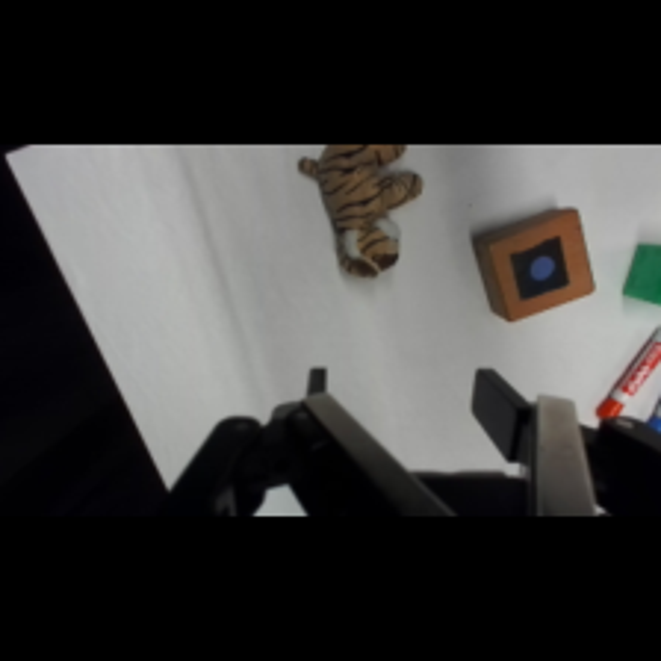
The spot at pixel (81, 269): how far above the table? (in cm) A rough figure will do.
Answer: 0 cm
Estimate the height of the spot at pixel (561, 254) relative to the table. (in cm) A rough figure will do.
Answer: 4 cm
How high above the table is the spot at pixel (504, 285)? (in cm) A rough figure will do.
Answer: 4 cm
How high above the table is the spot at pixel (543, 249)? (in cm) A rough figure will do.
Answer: 4 cm
